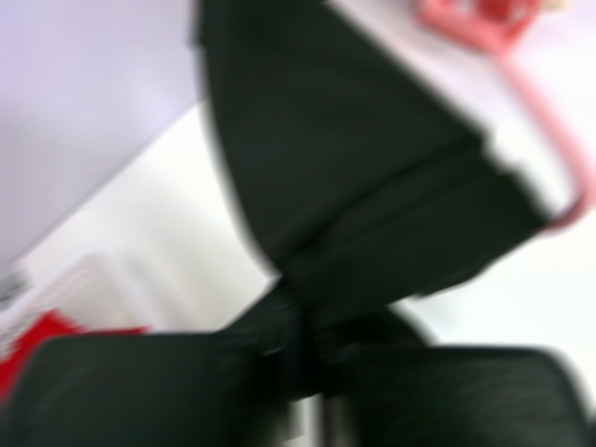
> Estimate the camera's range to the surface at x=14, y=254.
58.7 centimetres
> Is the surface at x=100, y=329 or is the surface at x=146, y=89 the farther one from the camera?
the surface at x=146, y=89
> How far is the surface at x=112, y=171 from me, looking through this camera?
61.9 centimetres
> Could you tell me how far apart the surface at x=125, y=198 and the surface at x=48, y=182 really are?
11.1 centimetres
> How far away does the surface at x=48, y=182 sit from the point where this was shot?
55.8 centimetres
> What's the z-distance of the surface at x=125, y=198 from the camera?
59.5 centimetres
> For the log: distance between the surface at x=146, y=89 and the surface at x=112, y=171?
15.3 centimetres
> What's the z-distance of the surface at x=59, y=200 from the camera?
58.5 centimetres
